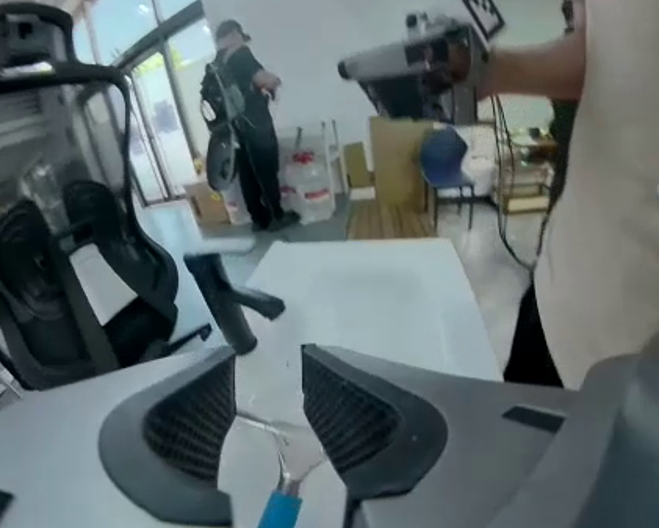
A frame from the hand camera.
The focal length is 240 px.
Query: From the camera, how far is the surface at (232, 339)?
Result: 0.334 m, roughly.
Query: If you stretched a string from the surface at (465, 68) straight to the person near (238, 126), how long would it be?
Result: My estimate is 1.533 m.
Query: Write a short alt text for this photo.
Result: A gripper's two dark jaws reach over a white table in a bright room with people and chairs around.
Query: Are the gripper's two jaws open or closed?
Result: Open
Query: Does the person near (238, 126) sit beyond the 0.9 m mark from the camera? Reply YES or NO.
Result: YES
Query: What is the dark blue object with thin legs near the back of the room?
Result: A chair
